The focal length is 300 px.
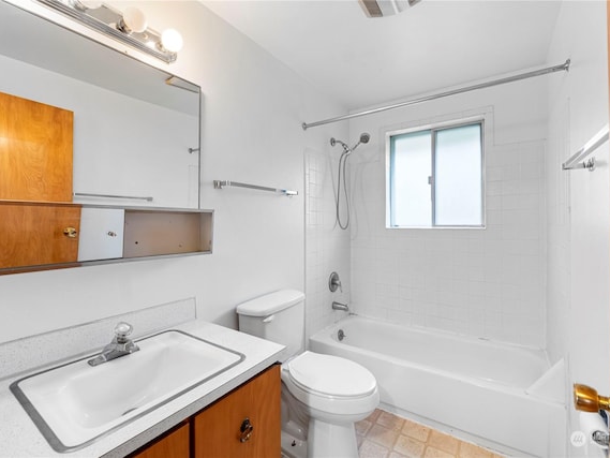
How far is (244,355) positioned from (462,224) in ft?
7.05

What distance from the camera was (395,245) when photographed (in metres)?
2.67

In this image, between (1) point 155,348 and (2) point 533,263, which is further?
(2) point 533,263

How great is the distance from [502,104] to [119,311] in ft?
9.09

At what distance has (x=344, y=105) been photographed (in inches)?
110

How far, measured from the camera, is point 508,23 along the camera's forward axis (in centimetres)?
165

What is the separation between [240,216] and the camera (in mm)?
1721

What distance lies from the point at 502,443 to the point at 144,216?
217 cm

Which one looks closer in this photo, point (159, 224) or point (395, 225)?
point (159, 224)

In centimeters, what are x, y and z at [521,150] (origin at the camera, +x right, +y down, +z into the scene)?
(158, -57, 216)

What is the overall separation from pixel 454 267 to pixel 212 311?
1.91 m

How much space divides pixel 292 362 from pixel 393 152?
208 centimetres

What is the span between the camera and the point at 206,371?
41.8 inches

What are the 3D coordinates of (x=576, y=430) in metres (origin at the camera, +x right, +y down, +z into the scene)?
(1.13, 0.84, 1.23)

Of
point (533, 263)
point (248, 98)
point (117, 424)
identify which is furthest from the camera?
point (533, 263)

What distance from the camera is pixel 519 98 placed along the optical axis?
216 centimetres

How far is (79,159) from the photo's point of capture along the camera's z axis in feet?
3.45

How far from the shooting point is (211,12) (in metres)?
1.56

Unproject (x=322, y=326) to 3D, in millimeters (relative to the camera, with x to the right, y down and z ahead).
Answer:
(142, 814, 2474)

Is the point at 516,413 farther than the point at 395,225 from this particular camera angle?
No

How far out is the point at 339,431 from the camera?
4.75 feet

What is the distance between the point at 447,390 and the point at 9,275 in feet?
6.99

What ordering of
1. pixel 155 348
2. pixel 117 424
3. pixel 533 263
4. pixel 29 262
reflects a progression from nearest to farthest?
pixel 117 424 → pixel 29 262 → pixel 155 348 → pixel 533 263
